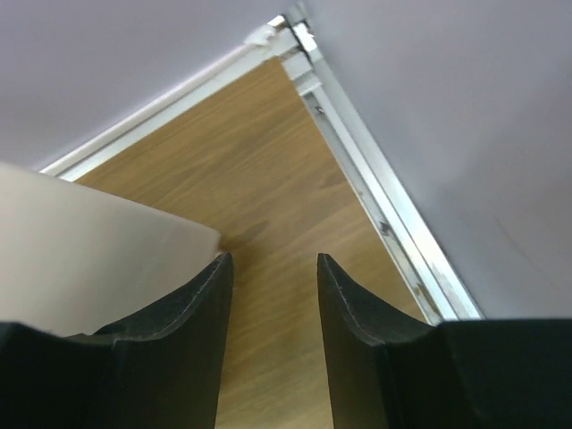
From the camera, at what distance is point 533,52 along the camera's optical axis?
0.097 meters

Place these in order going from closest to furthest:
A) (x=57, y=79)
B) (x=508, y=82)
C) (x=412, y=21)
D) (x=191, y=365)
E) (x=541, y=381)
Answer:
1. (x=541, y=381)
2. (x=191, y=365)
3. (x=508, y=82)
4. (x=412, y=21)
5. (x=57, y=79)

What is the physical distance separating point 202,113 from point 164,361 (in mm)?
280

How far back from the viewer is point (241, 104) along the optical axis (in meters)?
0.308

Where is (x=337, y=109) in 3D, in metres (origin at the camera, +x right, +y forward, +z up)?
(0.043, 0.309, 0.094)

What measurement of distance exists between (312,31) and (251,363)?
288 mm

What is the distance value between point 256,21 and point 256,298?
0.795ft

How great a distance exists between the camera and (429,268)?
0.868ft

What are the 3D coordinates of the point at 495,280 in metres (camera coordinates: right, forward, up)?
(0.123, 0.207, -0.038)

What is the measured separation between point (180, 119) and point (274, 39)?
0.378ft

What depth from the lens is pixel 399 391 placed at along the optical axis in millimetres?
49

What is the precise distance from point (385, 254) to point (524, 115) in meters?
0.162

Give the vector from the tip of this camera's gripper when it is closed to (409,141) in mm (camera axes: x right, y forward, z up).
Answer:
(83, 73, 67)

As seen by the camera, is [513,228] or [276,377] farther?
[276,377]

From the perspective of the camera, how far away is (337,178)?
279mm

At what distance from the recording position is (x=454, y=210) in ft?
0.689

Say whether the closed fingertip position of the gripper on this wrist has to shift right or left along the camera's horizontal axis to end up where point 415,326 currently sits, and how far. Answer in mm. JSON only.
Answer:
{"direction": "right", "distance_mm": 33}

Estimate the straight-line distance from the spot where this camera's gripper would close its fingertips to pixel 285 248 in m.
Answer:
0.131

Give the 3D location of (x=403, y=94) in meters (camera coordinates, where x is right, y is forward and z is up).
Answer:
(0.064, 0.193, 0.067)

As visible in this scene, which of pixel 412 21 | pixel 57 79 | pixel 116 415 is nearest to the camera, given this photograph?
pixel 116 415

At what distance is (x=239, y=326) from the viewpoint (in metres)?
0.278

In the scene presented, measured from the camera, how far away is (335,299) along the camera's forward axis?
3.70 inches

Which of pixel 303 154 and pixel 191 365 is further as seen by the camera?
pixel 303 154

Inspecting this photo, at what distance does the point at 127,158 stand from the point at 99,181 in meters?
0.035

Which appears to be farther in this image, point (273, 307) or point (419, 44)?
point (273, 307)

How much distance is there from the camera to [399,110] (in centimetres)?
21.1

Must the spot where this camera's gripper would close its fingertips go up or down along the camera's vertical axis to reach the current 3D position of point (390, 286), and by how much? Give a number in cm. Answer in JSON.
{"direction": "down", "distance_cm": 3.2}
